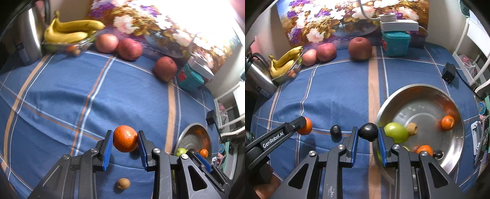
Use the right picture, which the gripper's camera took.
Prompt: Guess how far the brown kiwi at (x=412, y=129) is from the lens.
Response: about 16.4 centimetres

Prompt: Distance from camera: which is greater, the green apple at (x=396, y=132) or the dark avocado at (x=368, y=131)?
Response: the green apple

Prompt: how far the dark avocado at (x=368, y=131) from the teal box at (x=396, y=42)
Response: about 25.8 centimetres

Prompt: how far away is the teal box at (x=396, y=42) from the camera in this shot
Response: about 22.5 centimetres

